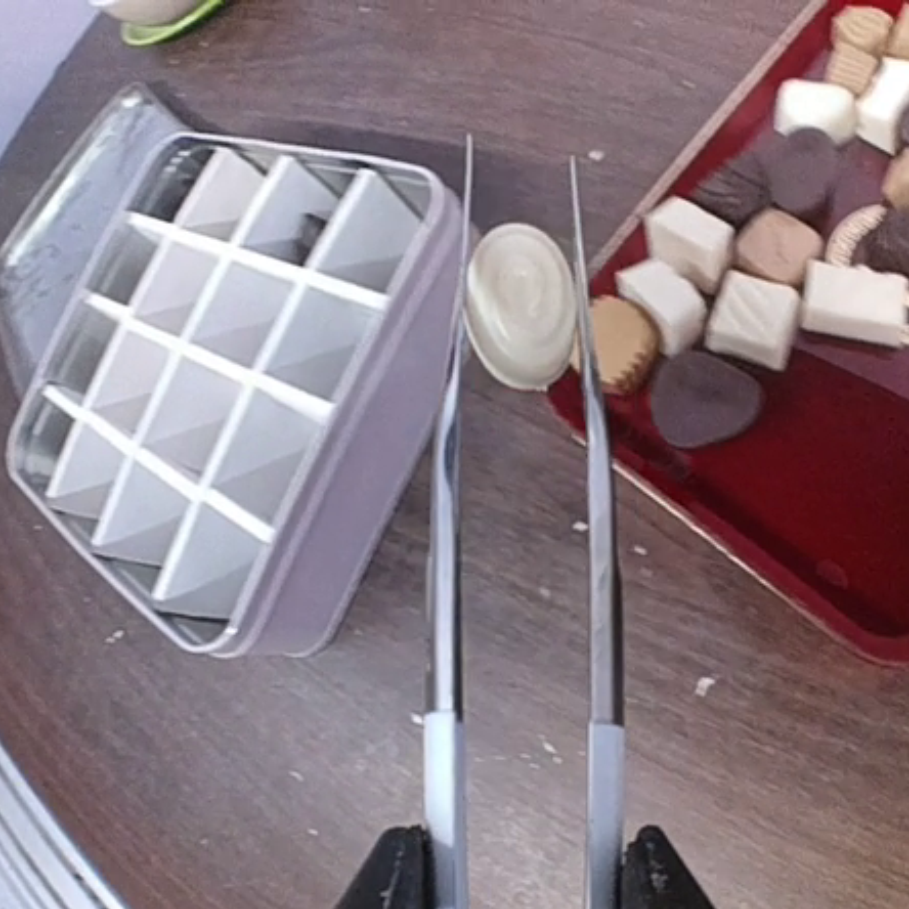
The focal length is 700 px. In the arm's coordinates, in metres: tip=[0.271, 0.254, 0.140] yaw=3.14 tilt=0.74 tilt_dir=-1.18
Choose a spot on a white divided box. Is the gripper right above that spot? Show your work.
White divided box: at (201, 369)
Spot straight below the gripper: (524, 856)
Offset right in the picture ≈ -0.163 m
Offset up in the picture ≈ 0.142 m
Picture right, in the arm's axes = (cos(yaw), sin(yaw)) = (cos(3.14), sin(3.14)) = (-1.000, 0.002)
Picture up, in the arm's axes = (-sin(yaw), cos(yaw)) = (-0.002, -1.000)
Move = offset right * picture right + offset up * picture up = -0.163 * (-1.000, 0.002) + 0.142 * (-0.002, -1.000) = (0.163, -0.142) m
Goal = tip + move = (0.271, 0.254) + (0.163, -0.142) = (0.434, 0.112) m
Length of the move = sqrt(0.163^2 + (-0.142)^2) = 0.216 m
Lined up (within 0.02 m)? 0.216 >= 0.02, so no
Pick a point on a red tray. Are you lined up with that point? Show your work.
Red tray: at (887, 496)
Spot straight below the gripper: (524, 856)
Offset right in the picture ≈ 0.080 m
Offset up in the picture ≈ 0.075 m
Picture right, in the arm's axes = (cos(yaw), sin(yaw)) = (cos(3.14), sin(3.14)) = (-1.000, 0.002)
Picture up, in the arm's axes = (-sin(yaw), cos(yaw)) = (-0.002, -1.000)
Move = offset right * picture right + offset up * picture up = 0.080 * (-1.000, 0.002) + 0.075 * (-0.002, -1.000) = (-0.080, -0.075) m
Goal = tip + move = (0.271, 0.254) + (-0.080, -0.075) = (0.191, 0.179) m
Length of the move = sqrt((-0.080)^2 + (-0.075)^2) = 0.110 m
Lined up (within 0.02 m)? 0.110 >= 0.02, so no
